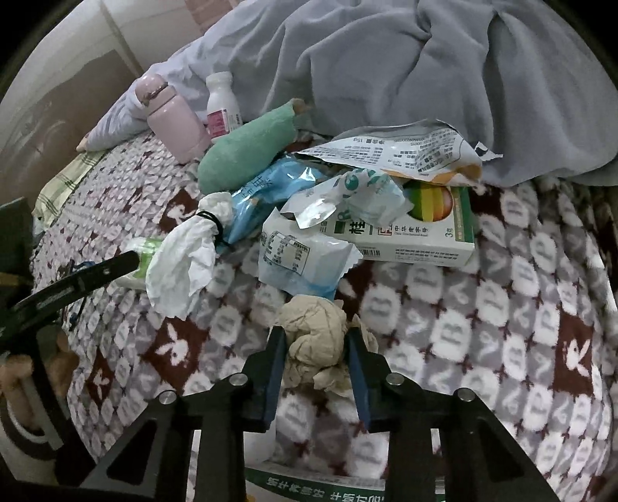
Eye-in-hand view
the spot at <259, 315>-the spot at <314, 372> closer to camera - the spot at <314, 372>
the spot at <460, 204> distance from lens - 11.6 cm
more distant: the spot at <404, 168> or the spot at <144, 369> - the spot at <144, 369>
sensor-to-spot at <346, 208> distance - 11.0 cm
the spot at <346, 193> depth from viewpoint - 10.5 cm
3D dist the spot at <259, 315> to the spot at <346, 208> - 9.2 cm
